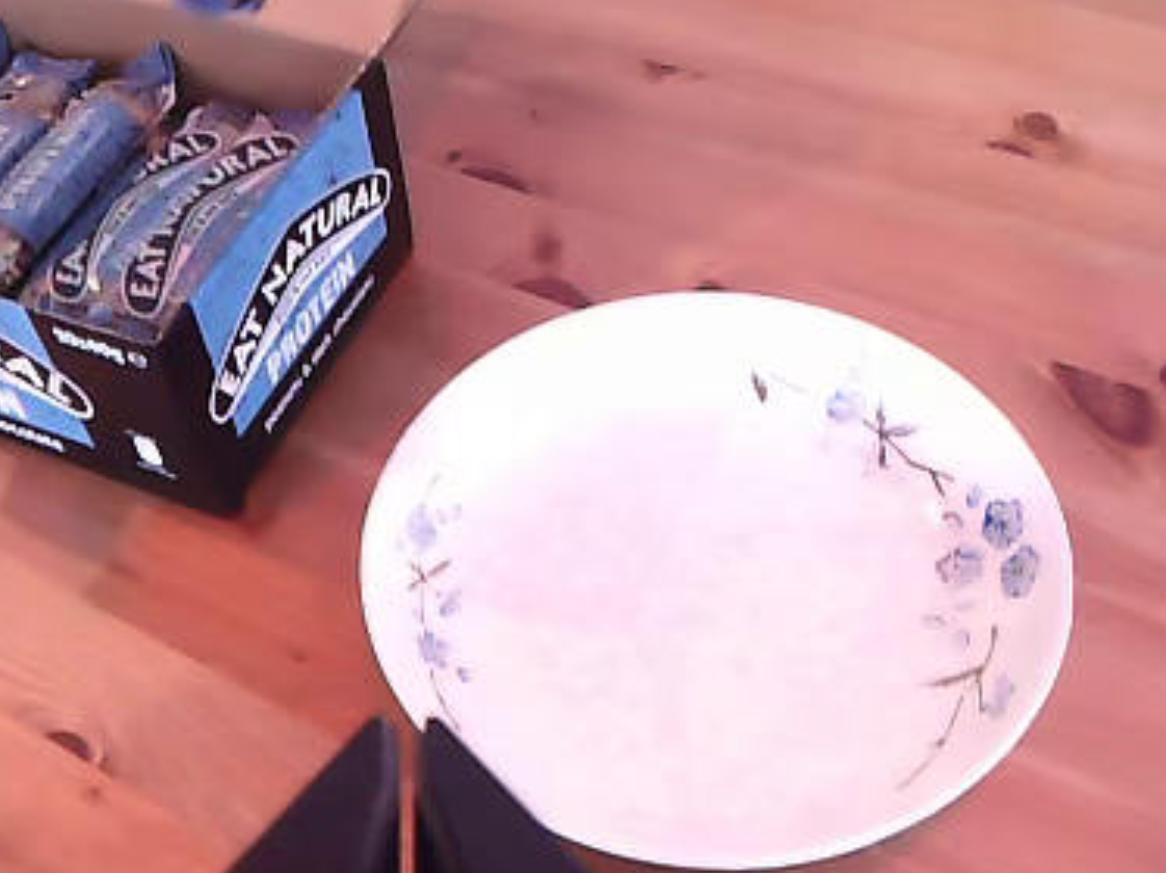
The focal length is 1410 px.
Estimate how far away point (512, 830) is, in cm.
10.5
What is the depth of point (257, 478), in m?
0.487
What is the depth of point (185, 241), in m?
0.454
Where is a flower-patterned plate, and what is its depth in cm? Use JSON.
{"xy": [718, 559], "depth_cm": 42.8}
